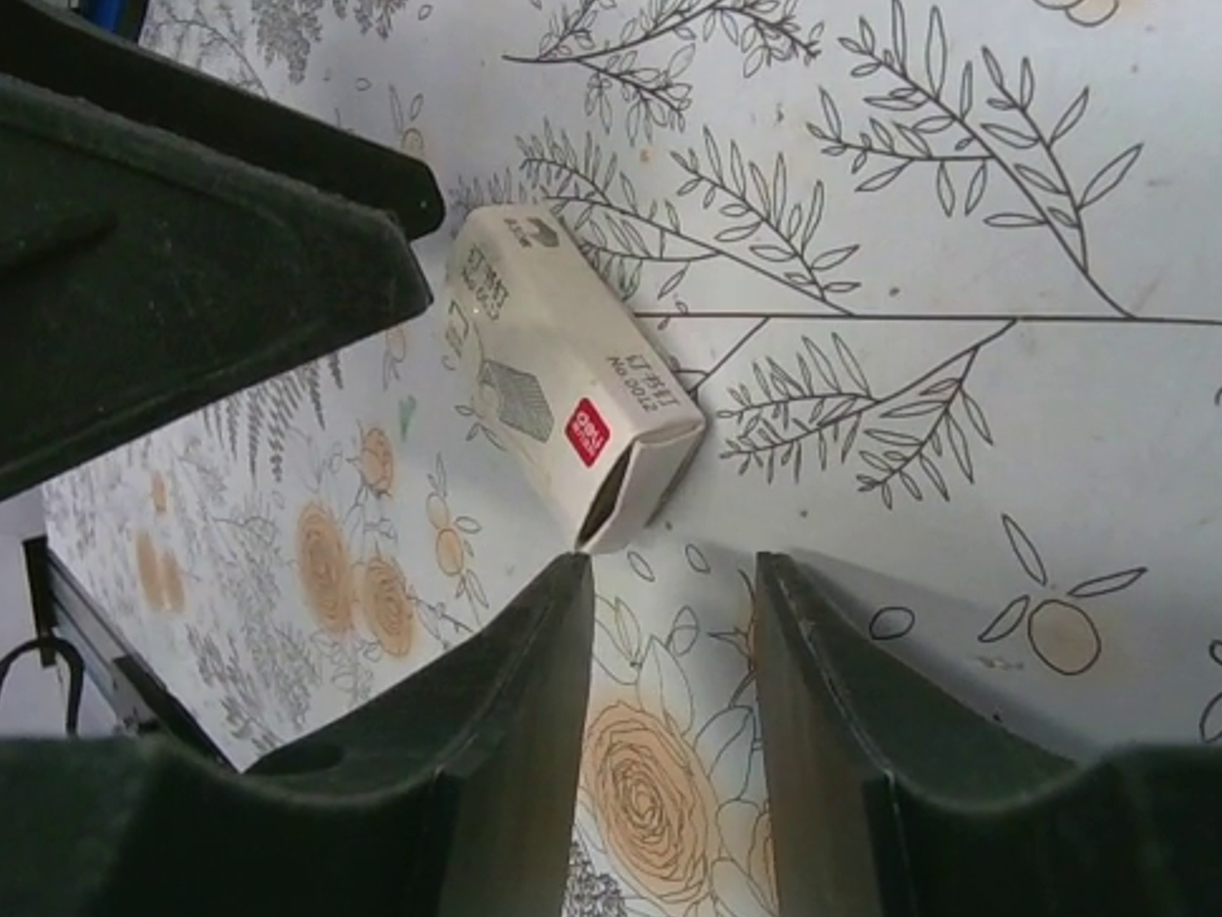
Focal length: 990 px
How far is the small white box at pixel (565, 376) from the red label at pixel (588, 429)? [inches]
0.4 in
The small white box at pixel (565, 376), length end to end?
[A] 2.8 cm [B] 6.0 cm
B
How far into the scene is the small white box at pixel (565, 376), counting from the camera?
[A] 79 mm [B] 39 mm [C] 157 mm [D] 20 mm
C
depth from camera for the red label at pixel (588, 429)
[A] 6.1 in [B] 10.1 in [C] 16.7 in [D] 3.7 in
A
